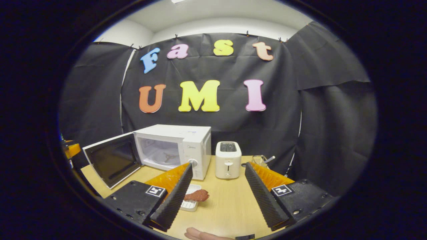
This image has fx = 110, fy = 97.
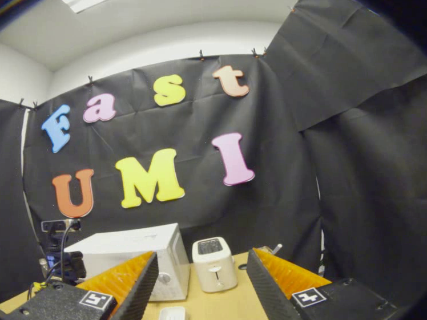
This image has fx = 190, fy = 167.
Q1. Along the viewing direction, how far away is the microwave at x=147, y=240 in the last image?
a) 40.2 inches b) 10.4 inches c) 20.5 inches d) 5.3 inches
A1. c)

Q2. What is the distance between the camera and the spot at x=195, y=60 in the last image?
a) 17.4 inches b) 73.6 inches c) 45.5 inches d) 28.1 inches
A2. c)

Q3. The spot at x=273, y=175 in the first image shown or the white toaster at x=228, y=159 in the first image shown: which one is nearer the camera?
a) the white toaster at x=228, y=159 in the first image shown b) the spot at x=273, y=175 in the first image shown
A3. b)

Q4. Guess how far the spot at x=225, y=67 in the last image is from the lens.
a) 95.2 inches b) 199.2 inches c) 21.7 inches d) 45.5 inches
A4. d)

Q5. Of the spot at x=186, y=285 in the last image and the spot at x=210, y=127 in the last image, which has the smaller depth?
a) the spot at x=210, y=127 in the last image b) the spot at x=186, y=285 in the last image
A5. b)

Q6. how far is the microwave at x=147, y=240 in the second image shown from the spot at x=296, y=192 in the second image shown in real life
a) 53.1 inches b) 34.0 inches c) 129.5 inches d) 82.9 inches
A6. b)

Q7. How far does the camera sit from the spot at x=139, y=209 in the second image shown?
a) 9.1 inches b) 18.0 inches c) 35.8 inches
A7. c)

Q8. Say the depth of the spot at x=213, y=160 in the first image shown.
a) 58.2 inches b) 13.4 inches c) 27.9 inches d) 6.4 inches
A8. c)

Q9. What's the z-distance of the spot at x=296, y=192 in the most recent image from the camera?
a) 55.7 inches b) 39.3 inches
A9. b)

